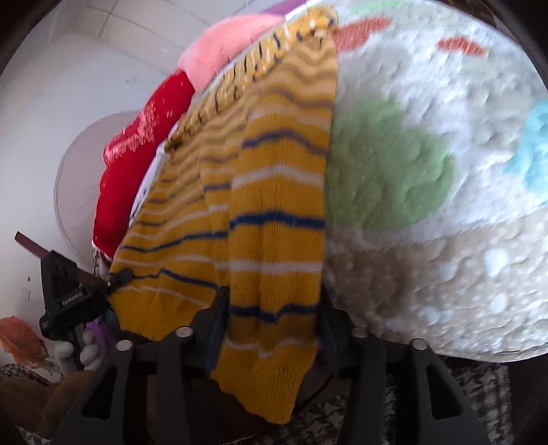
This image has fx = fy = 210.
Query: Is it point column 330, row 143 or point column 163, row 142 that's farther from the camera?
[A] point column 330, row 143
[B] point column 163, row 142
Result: B
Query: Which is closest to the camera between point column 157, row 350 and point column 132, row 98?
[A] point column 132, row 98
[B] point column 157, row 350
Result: B
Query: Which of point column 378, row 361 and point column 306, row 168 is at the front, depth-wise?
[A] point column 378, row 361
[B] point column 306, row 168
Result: A
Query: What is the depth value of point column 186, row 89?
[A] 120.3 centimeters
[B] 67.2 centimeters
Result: B
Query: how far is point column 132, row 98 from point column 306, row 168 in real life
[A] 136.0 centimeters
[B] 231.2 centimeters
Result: B
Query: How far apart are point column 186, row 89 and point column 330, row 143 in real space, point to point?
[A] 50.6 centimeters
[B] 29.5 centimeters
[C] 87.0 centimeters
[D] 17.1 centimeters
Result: C
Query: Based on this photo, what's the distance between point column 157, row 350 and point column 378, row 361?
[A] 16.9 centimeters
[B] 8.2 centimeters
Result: B
